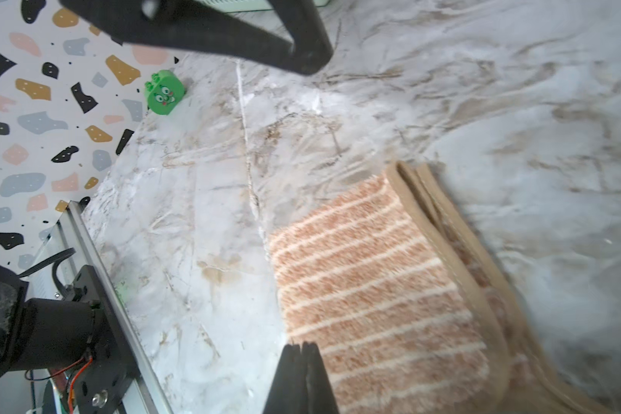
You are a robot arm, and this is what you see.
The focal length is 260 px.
In a top-bottom mirrored copy of this photo, which side shows the green toy, right or left? Return JSON.
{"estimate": "left"}

If the green toy were slid sideways to the nearer side edge of the photo, which edge would it reach, left or right? Return JSON.
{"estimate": "left"}

